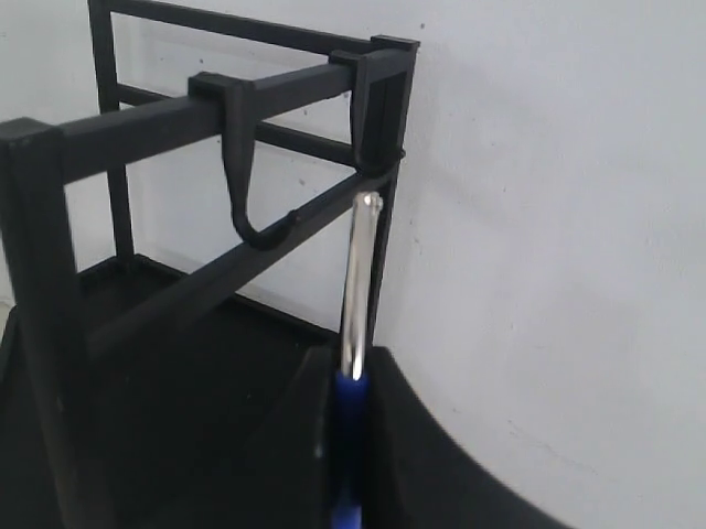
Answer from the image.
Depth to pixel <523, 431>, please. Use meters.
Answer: The depth of pixel <523, 431> is 0.360 m.
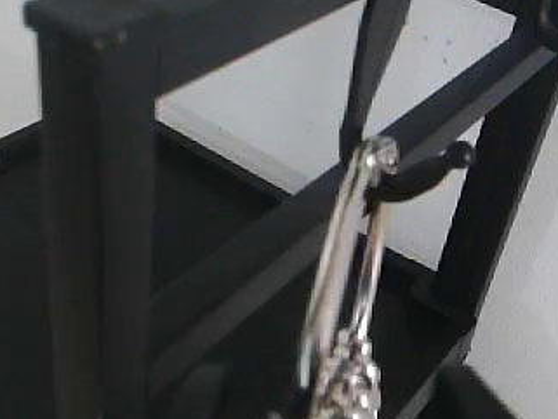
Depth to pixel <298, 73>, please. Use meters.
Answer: The depth of pixel <298, 73> is 0.388 m.
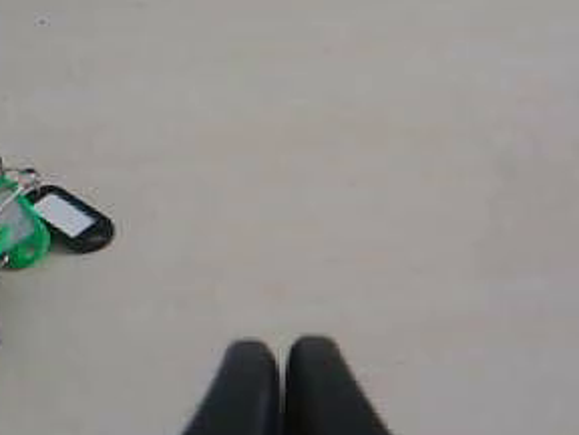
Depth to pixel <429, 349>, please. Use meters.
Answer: The depth of pixel <429, 349> is 0.359 m.
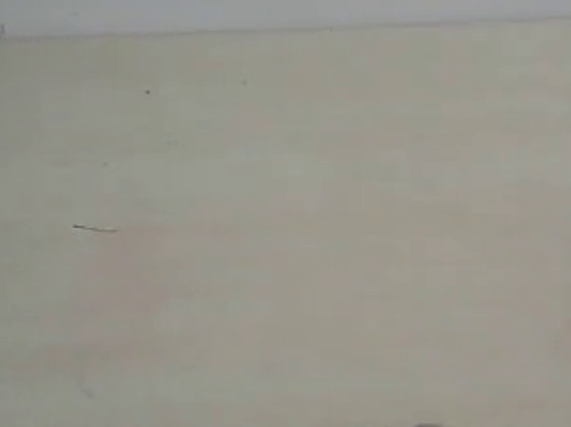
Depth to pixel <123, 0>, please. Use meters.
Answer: The depth of pixel <123, 0> is 0.672 m.
